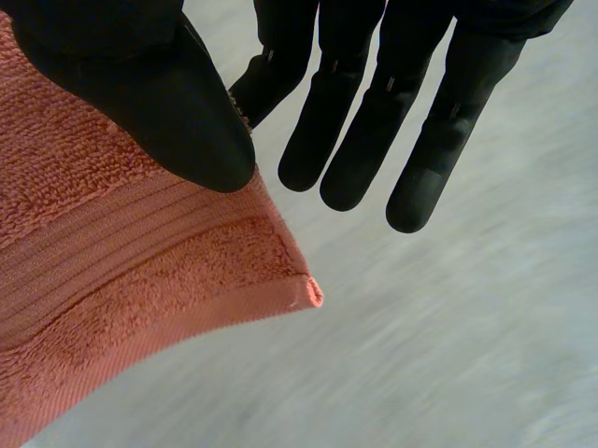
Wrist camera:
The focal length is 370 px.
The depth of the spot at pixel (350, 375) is 57.5 cm.
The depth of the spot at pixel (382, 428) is 58.5 cm.
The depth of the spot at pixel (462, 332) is 59.5 cm.
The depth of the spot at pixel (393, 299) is 57.8 cm.
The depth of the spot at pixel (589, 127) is 61.8 cm.
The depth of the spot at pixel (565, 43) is 60.7 cm.
